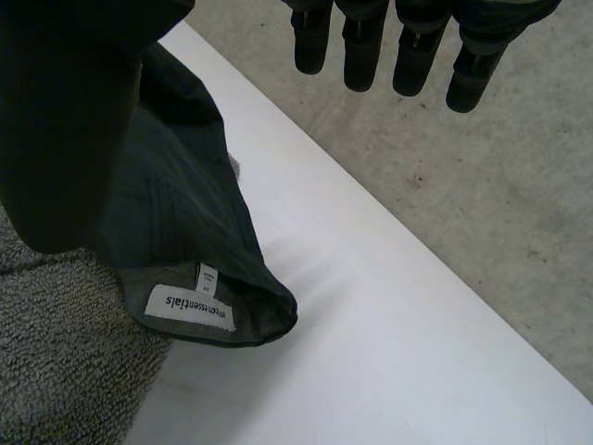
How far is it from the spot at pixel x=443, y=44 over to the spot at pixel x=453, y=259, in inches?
roughly 13.5 inches
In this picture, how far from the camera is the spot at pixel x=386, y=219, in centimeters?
roughly 62.0 centimeters
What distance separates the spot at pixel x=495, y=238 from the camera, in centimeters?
roughly 57.6 centimeters
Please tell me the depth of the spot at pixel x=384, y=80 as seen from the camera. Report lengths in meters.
roughly 0.612 meters
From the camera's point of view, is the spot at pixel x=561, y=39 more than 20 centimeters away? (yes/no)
yes
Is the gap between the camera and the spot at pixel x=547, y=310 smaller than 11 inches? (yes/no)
no
